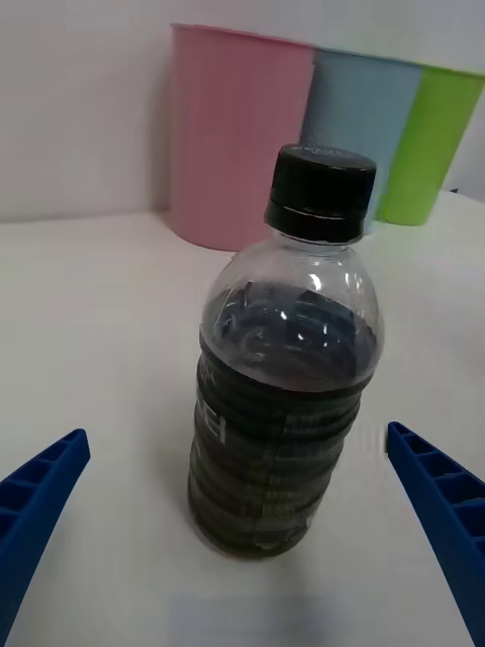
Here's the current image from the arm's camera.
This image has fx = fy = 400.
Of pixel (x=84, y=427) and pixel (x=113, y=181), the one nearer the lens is pixel (x=84, y=427).
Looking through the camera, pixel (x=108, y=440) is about 24.3 cm away.
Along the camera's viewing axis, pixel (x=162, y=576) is 18.4 cm out.
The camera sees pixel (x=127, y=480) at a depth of 22.3 cm.
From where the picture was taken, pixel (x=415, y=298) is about 45.0 cm away.
